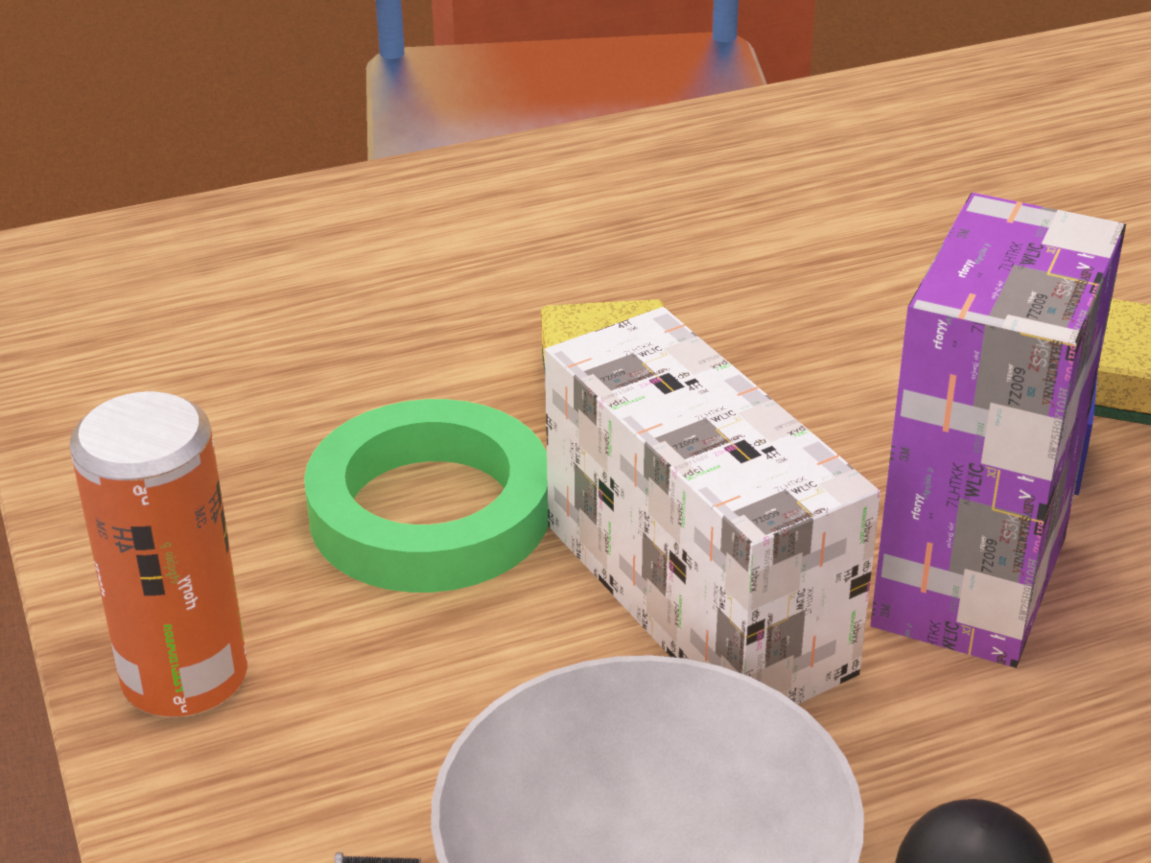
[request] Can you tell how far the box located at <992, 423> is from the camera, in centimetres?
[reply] Roughly 74 cm.
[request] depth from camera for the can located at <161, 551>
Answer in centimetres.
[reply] I'd say 73 cm.
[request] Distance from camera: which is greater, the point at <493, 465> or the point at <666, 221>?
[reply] The point at <666, 221> is deeper.
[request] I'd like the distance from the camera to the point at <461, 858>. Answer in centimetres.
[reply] About 69 cm from the camera.
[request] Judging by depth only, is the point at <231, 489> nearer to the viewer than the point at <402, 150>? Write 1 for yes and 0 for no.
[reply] 1
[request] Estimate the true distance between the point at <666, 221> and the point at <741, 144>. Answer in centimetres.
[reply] I get 10 cm.
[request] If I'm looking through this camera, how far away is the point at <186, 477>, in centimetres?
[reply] 72 cm.
